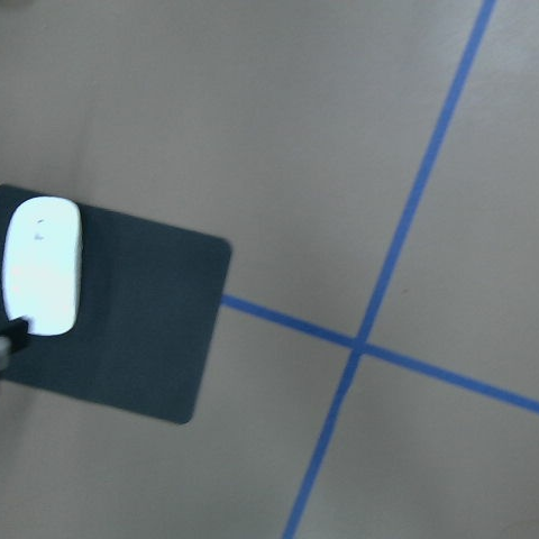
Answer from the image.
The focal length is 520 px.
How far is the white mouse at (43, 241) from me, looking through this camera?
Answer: 15.6 in or so.
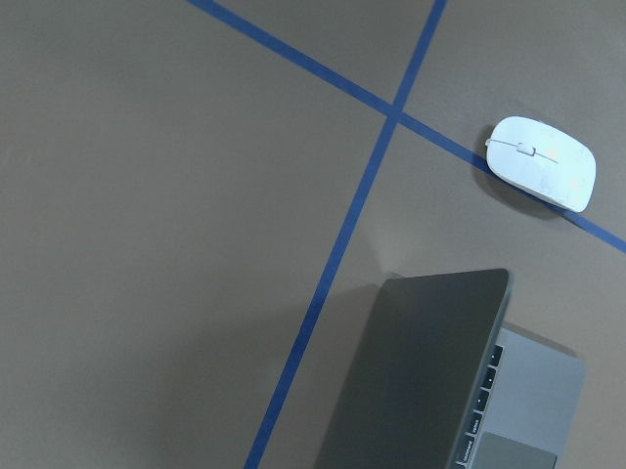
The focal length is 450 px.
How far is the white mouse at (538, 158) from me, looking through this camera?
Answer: 14.4 in or so.
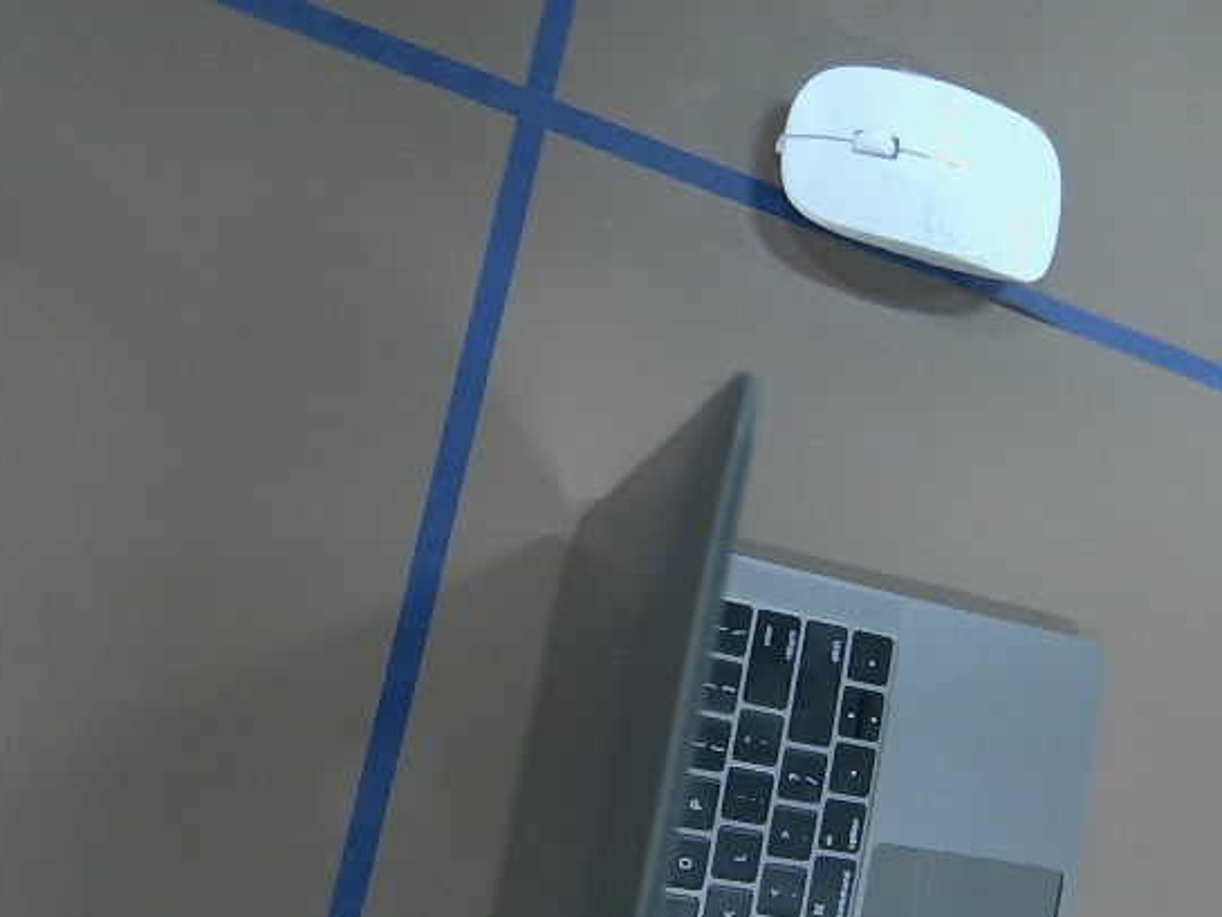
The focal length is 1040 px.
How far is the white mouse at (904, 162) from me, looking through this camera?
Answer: 13.3 in or so.
